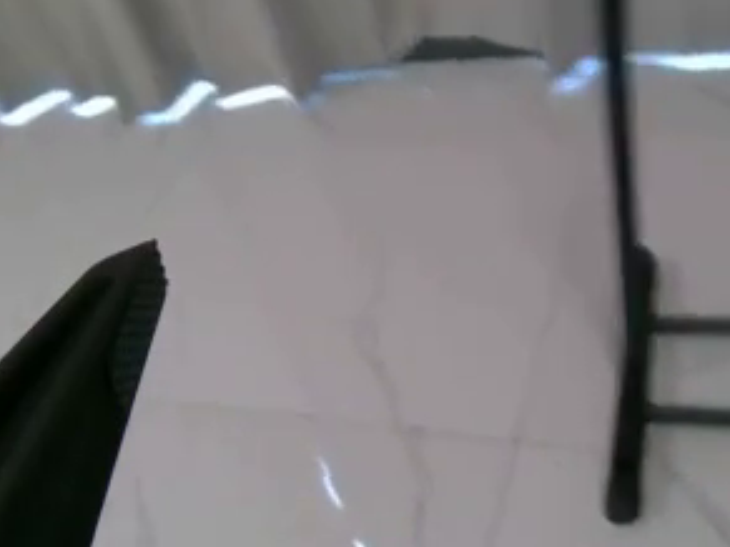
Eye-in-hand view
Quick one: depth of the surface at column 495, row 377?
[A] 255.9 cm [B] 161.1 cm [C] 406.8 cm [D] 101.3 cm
[D] 101.3 cm
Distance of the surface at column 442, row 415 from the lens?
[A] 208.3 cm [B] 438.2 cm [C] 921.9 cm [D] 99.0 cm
[D] 99.0 cm
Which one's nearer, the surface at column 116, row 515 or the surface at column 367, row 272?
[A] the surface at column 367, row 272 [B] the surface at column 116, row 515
[B] the surface at column 116, row 515
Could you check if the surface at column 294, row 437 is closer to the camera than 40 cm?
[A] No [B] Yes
[A] No
